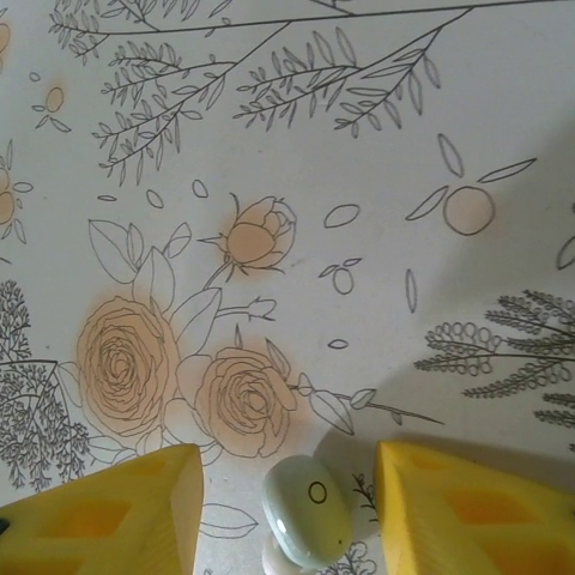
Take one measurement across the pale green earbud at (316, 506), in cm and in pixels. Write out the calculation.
Physical size ≈ 1.5 cm
Opposite edges: (272, 530), (341, 494)
Apparent size = √((341 - 272)² + (530 - 494)²) = 78 px
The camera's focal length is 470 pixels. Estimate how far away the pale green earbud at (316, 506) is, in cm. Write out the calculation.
Depth = focal length × physical size / apparent size = 470 × 1.5 / 78 = 9.0 cm
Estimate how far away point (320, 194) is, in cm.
10.3
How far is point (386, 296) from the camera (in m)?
0.096
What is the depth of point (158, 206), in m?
0.126
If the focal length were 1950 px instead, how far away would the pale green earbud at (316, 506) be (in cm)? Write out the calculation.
Depth = focal length × physical size / apparent size = 1950 × 1.5 / 78 = 37.5 cm
